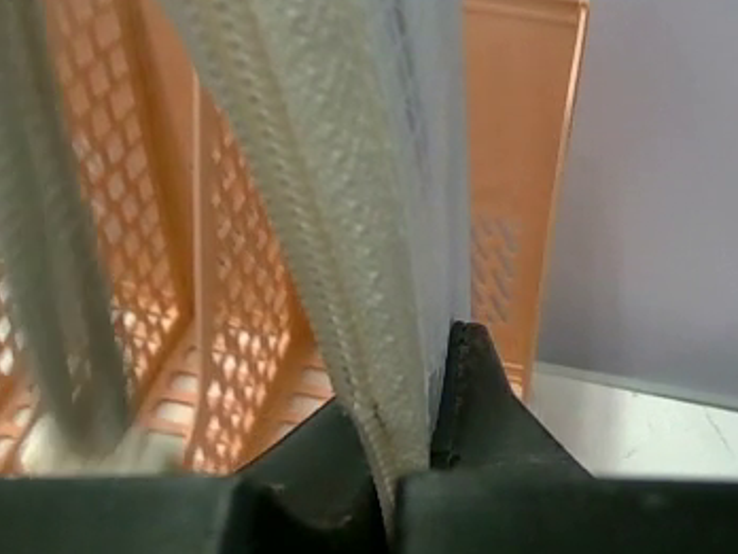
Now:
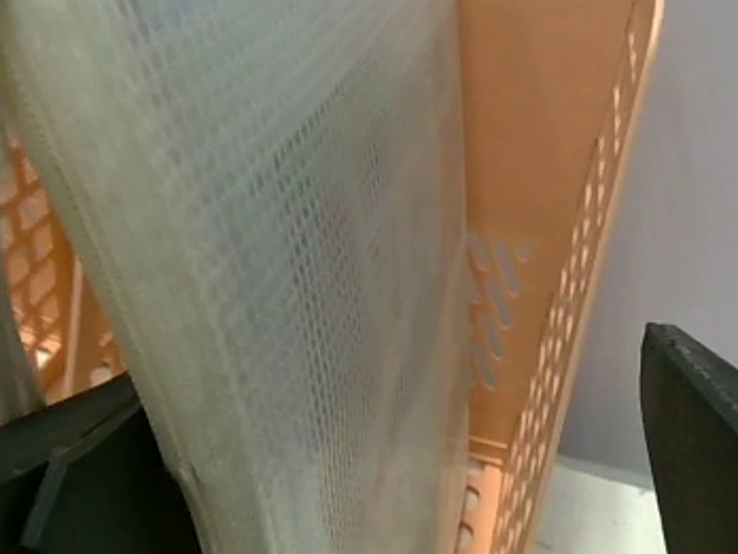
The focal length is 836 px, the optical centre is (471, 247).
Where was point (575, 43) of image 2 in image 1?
[535, 76]
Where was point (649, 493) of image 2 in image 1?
[638, 394]
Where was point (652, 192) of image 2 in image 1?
[622, 161]
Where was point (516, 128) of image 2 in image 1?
[498, 138]
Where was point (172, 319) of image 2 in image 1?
moved
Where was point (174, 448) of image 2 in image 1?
on the gripper
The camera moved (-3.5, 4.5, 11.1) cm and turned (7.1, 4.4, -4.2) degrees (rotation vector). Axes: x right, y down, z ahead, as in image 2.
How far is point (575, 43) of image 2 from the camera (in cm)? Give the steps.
Match in image 1: (535, 76)
Lens distortion: small
With the camera's turn undone = (535, 76) rotated by (-7.1, -4.4, 4.2) degrees = (478, 185)
Parallax in y = 185 - 43 = 142 px
Pixels from centre = 185 - 247 = -62 px
Depth = (focal length * move down - pixels from centre * move ahead) / parallax = (836 * 4.5 - (-62) * 11.1) / 142 = (3762 - (-688.2)) / 142 = 4450.2 / 142 = 31.3 cm
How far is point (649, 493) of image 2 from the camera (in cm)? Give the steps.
Match in image 1: (638, 394)
Lens distortion: small
With the camera's turn undone = (638, 394) rotated by (-7.1, -4.4, 4.2) degrees = (561, 511)
Parallax in x = 561 - 649 = -88 px
Pixels from centre = 561 - 471 = 90 px
Depth = (focal length * move right - pixels from centre * move ahead) / parallax = (836 * (-3.5) - 90 * 11.1) / (-88) = (-2926 - 999) / (-88) = -3925 / (-88) = 44.6 cm
